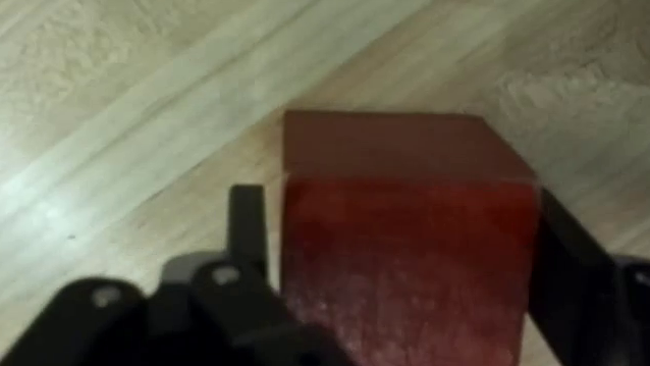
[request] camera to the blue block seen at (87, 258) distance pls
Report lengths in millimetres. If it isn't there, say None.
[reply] None
